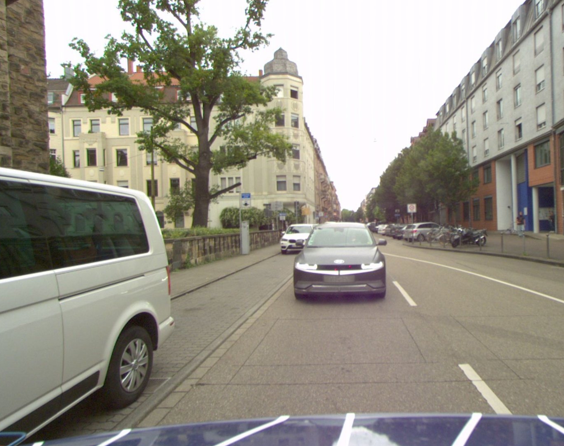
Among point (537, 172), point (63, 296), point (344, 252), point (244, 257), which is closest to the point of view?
point (63, 296)

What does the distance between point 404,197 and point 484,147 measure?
60.8 feet

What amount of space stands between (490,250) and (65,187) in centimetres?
2018

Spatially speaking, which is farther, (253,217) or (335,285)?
(253,217)

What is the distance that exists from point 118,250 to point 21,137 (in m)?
11.3

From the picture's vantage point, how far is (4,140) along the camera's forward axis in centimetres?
958

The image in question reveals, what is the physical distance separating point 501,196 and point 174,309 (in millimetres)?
33895

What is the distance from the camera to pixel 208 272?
13560 mm

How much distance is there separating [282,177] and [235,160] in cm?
1622

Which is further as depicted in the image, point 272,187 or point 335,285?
point 272,187

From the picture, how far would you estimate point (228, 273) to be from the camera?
43.3 ft

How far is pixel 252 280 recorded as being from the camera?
1149 cm

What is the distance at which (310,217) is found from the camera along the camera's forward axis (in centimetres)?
5482

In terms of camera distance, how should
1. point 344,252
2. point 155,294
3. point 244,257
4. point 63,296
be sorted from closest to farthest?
point 63,296, point 155,294, point 344,252, point 244,257

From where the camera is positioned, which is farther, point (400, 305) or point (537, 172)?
point (537, 172)

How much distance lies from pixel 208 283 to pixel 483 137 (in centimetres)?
3514

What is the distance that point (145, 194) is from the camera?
46.8 metres

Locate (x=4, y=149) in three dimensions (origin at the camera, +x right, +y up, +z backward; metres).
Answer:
(-5.90, 1.60, -9.52)

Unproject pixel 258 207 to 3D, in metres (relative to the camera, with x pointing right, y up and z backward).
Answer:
(-2.32, 1.76, -44.27)

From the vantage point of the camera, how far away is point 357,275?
23.3 ft

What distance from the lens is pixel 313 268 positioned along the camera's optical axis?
7224 millimetres

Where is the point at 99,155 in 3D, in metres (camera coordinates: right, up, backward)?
(-19.79, 7.53, -46.85)

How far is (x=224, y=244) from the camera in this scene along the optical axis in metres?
18.2
